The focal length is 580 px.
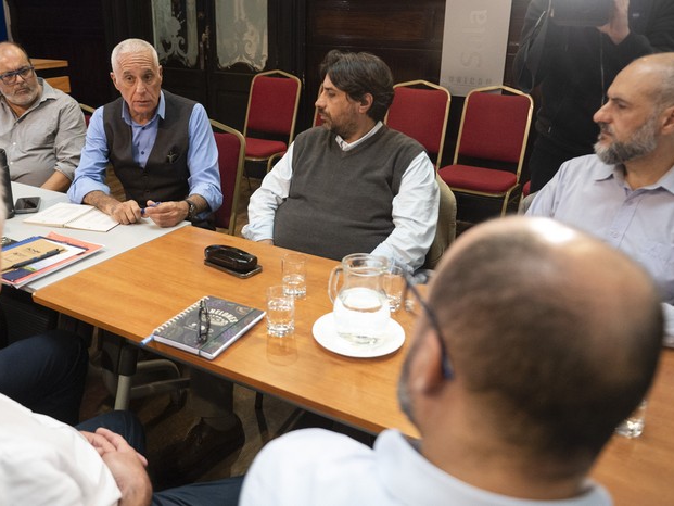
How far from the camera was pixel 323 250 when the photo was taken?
2277mm

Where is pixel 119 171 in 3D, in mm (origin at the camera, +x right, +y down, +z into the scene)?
(-1021, -385, 2739)

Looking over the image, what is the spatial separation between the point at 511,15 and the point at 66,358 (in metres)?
3.95

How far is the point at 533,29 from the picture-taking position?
8.19 feet

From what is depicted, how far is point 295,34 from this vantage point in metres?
5.22

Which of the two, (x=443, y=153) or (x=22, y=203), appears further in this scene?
(x=443, y=153)

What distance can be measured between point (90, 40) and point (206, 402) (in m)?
6.24

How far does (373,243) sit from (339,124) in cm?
48

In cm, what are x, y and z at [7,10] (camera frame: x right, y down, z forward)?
(-407, -299, 718)

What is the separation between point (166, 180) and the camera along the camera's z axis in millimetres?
2711

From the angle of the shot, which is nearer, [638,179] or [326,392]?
[326,392]

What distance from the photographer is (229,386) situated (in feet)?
6.59

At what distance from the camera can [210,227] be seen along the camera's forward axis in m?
2.72

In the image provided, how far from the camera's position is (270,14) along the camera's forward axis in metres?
5.26

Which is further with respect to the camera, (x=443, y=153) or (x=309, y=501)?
(x=443, y=153)

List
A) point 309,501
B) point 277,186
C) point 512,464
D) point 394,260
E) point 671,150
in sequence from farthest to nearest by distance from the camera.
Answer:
point 277,186 > point 394,260 > point 671,150 > point 309,501 > point 512,464

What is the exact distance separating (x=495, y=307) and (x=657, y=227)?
1423mm

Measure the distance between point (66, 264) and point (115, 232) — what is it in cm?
31

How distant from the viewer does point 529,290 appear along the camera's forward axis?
506 mm

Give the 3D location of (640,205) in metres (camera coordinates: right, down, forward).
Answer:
(0.90, -0.14, 1.73)

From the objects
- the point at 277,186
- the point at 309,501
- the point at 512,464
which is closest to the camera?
the point at 512,464

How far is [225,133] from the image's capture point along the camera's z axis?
2.90 metres

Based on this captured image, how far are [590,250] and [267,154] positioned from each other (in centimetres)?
411
